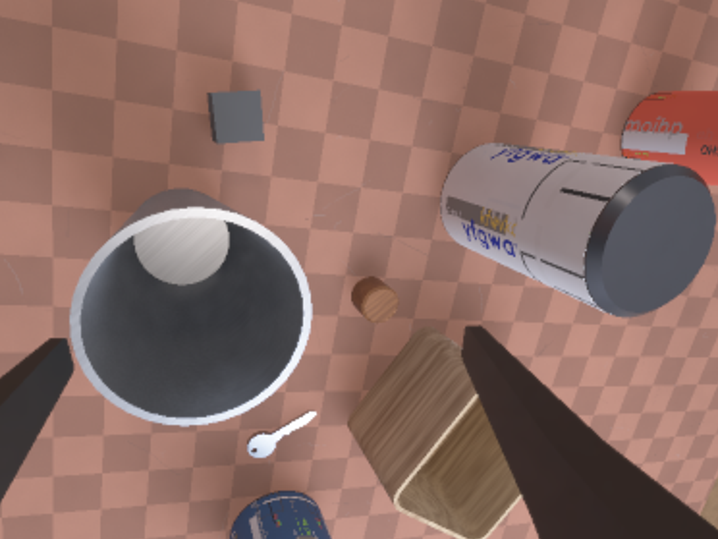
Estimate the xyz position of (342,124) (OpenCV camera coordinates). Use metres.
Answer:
(-0.010, -0.079, 0.276)

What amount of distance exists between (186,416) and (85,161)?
142 mm

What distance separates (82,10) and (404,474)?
28.2cm

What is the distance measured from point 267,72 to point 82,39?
87mm

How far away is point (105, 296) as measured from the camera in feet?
0.595

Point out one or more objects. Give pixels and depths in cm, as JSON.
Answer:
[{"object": "block", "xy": [236, 116], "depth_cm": 23.2}, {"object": "cup", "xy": [190, 312], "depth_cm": 23.9}, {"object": "key", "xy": [269, 439], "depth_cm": 31.7}, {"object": "can", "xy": [583, 223], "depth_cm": 21.1}, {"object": "cylinder", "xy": [375, 300], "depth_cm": 29.4}, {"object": "bin", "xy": [415, 425], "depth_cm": 29.2}]

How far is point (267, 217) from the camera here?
10.86 inches

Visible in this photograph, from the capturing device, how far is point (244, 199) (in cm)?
26.8

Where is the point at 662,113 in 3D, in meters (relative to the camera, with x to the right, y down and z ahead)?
(0.181, -0.094, 0.323)

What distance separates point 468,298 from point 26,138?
0.273m

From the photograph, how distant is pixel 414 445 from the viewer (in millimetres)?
285

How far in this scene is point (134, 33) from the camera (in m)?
0.225

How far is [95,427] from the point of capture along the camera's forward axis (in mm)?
275

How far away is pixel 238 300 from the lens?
0.765 feet

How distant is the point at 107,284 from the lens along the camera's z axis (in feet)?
0.606
